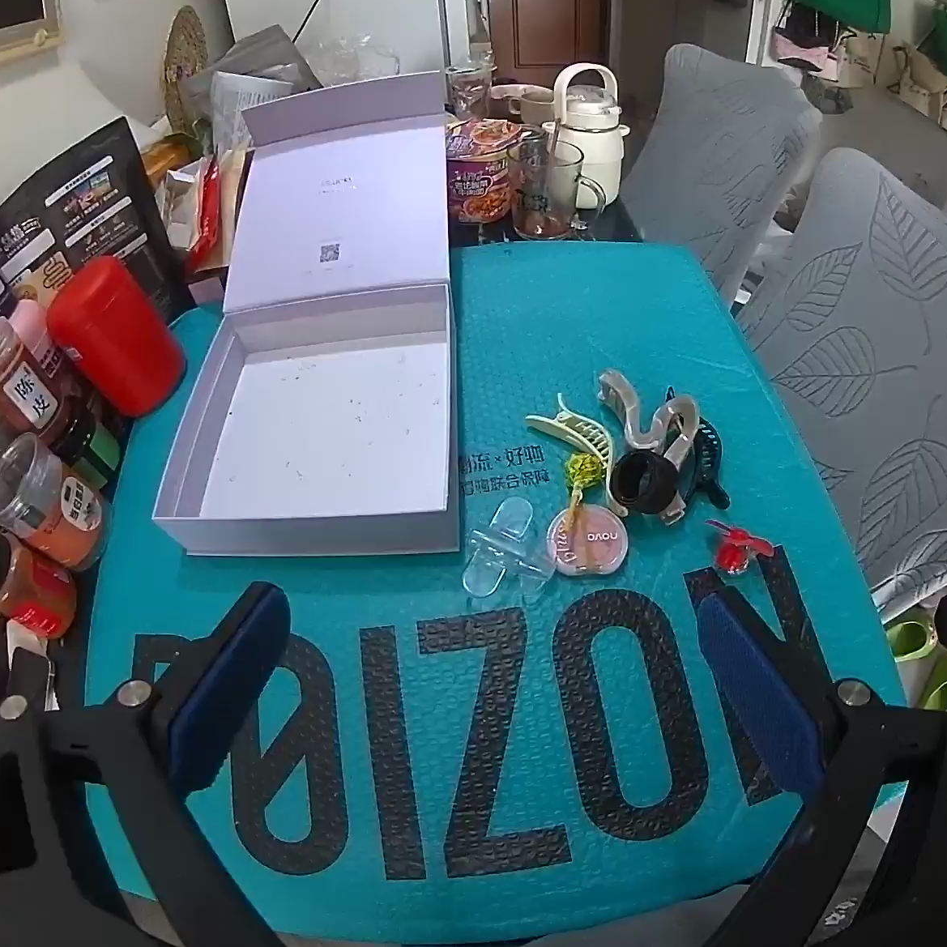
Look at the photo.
To put the red canister dead centre, is aiming the camera a bit more to the left the correct fix? -> Yes
If a line-scan sensor read this frame column by column starting from the right edge, which would it capture first, the red clip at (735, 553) or the pink round compact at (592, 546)? -> The red clip
If the photo is cropped starting at the upper edge, would the red clip be removed before the red canister? -> No
Hit the red canister sideways toward the nearest side edge of the frame. Which way is that, right or left? -> Left
With sorted(objs, key=lambda o: o.x), would the red clip appear after or before a detection at the image's centre column? -> After
